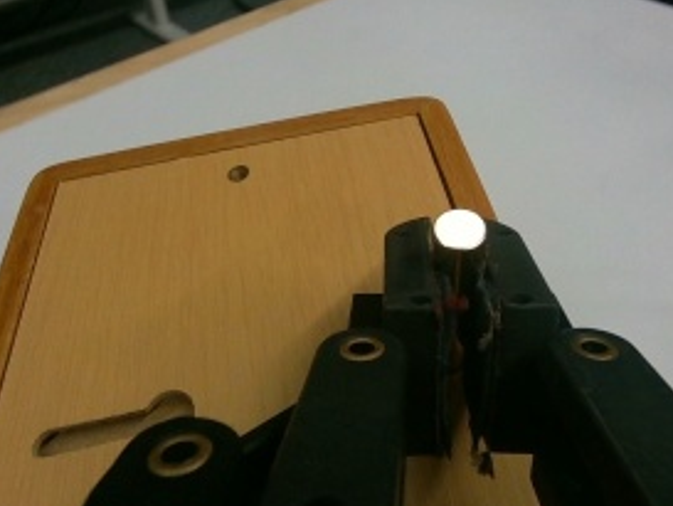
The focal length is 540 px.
- real distance point (87, 302) to point (351, 67): 307 mm
- the small round-headed peg located at (459, 228) distance from viewpoint: 78 mm
- viewer distance to point (452, 53): 399 mm
- point (50, 262) camera range: 133 mm
- greater camera distance (point (494, 102), point (543, 341)): point (494, 102)
- point (615, 386)–the small round-headed peg located at (459, 228) distance: 31 mm
- point (615, 386) depth estimate: 58 mm
- true distance point (452, 53) to point (543, 341): 373 mm
